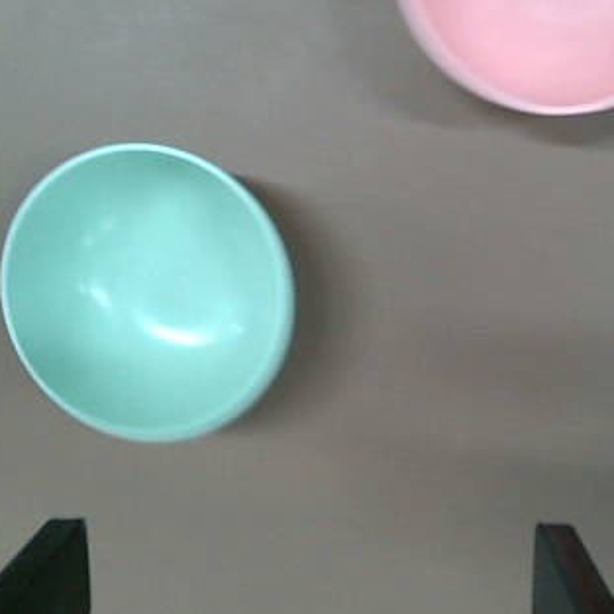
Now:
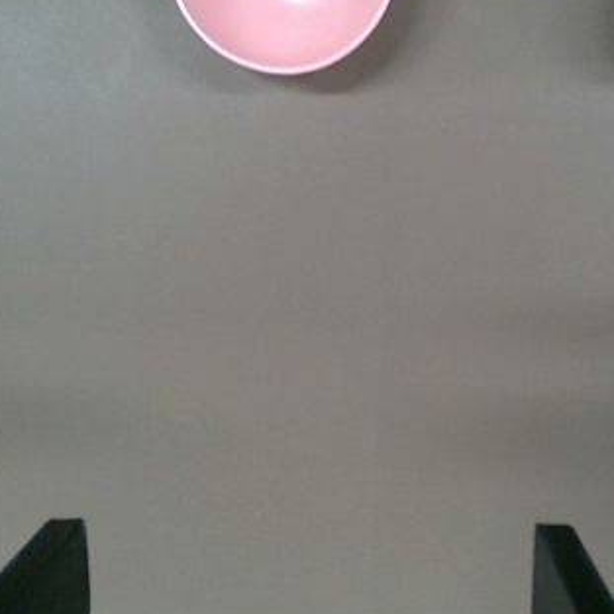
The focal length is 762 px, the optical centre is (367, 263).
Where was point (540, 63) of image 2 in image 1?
out of view
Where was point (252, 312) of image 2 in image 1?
[405, 417]
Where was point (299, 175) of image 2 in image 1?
[504, 247]
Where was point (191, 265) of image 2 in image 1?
[336, 341]
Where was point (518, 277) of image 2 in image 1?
out of view
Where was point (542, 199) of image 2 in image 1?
out of view
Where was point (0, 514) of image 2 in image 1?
hidden
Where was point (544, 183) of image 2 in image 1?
out of view
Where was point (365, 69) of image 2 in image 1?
out of view
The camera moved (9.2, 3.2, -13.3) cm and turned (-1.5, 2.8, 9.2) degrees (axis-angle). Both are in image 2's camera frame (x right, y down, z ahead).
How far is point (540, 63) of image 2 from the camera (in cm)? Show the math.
Same point in image 1: out of view, so can't triangulate
Estimated depth ≈ 49.4 cm
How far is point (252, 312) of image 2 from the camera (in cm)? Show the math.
Same point in image 1: (405, 417)
Lens distortion: small
With the camera's turn undone = (405, 417) rotated by (1.5, -2.8, -9.2) degrees = (390, 391)
Disparity in x = 390 − 252 = 138 px
Pixels from centre = 390 − 367 = 23 px
Depth = (focal length × move right − pixels from centre × move ahead) ÷ disparity = (762 × 9.2 − 23 × (-13.3)) ÷ 138 = (7010.4 − (-305.9)) ÷ 138 = 7316.3 ÷ 138 = 53.0 cm
